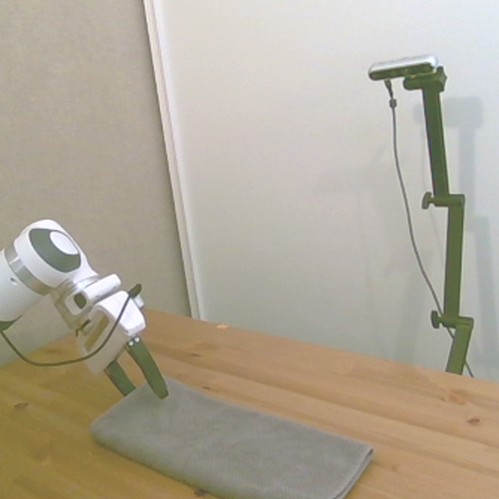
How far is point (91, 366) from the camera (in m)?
1.005
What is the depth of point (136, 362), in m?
0.902
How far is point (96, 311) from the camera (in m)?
0.904
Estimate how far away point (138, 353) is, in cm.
89.8
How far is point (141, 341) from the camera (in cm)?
90.6
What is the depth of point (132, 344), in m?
0.895
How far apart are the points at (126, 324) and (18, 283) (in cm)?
16.7
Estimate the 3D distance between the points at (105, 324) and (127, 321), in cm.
6.5
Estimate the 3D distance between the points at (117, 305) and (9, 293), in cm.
15.6
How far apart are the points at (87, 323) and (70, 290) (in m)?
0.058
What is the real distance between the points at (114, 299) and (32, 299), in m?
0.121
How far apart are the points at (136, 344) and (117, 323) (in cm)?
4.6
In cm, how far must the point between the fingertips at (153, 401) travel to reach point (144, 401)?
4.1
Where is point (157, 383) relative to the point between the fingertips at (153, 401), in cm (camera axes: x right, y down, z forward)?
1.1, -3.7, -3.6
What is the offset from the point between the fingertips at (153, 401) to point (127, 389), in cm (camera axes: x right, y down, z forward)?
-4.5, -1.0, 3.4
